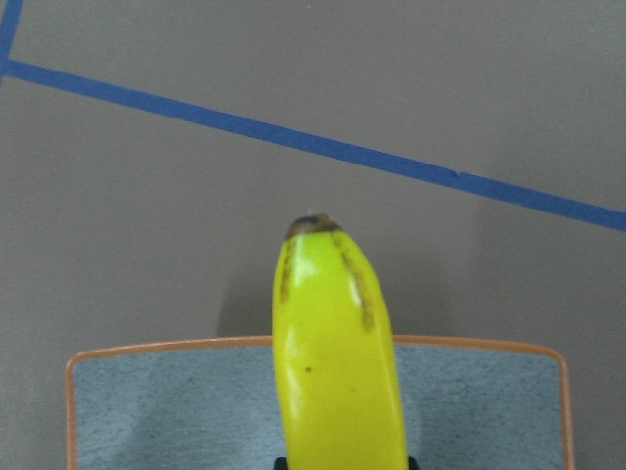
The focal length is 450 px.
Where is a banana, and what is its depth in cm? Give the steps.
Position in the image: (337, 389)
Opposite edges: (274, 354), (392, 338)
Span in the image = sqrt((392 - 274)**2 + (354 - 338)**2) = 119 px
Real span ~ 3.7 cm
Depth = focal length * real span / span in the image = 450 * 3.7 / 119 = 14.0 cm
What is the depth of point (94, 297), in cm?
26.0
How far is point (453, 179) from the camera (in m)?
0.248
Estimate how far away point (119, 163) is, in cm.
26.2
